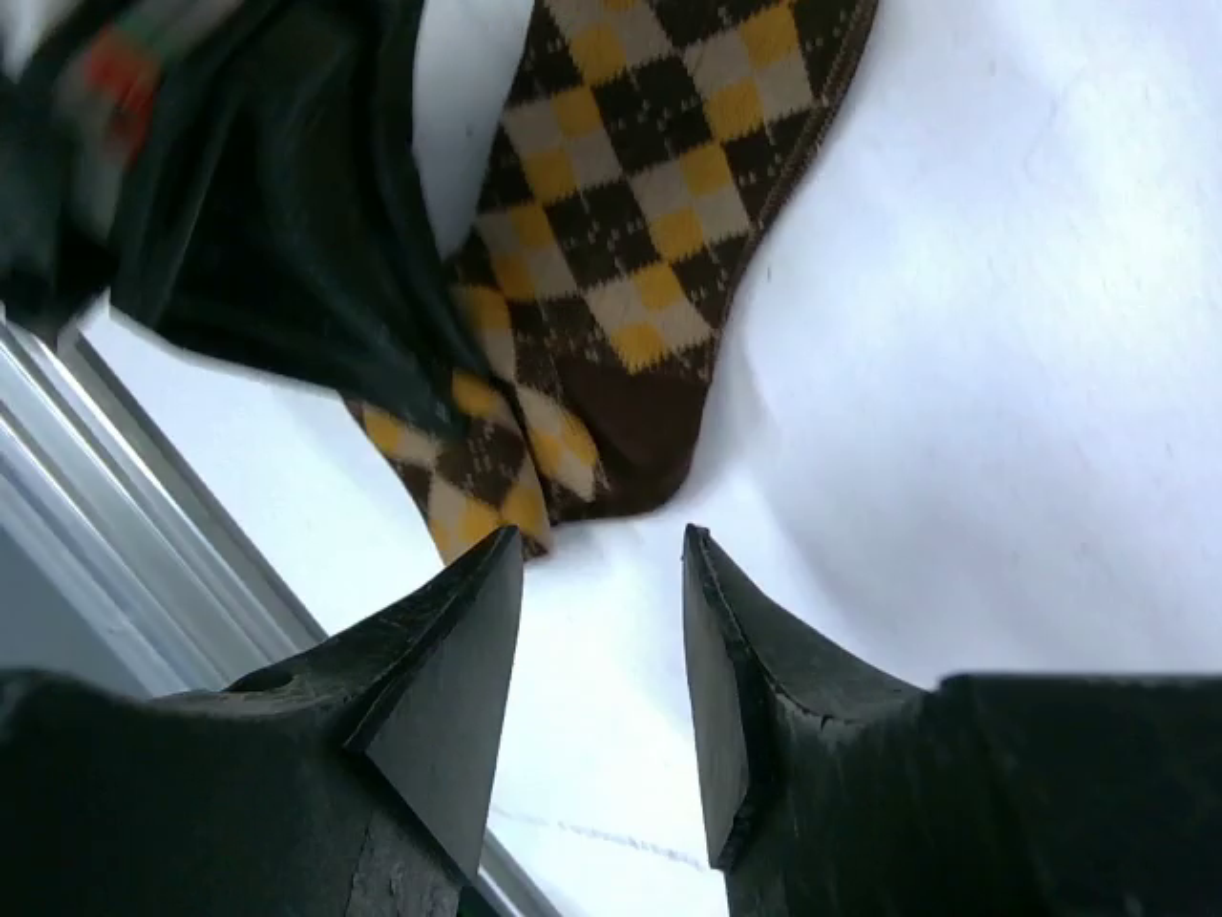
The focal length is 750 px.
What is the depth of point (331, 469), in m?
0.266
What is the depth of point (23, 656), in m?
0.348
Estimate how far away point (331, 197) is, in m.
0.140
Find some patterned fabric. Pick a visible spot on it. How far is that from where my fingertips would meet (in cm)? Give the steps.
Where the fingertips would meet: at (599, 548), depth ≈ 14.9 cm
Patterned fabric: at (663, 123), depth ≈ 18.8 cm
Forward = object depth − fingertip depth = 18.8 − 14.9 = 3.9 cm
Right of the fingertips ≈ 1.5 cm
Down from the fingertips ≈ -10.2 cm
Distance = √(forward² + right² + down²) = √(3.9² + 1.5² + (-10.2)²) = 11.0 cm
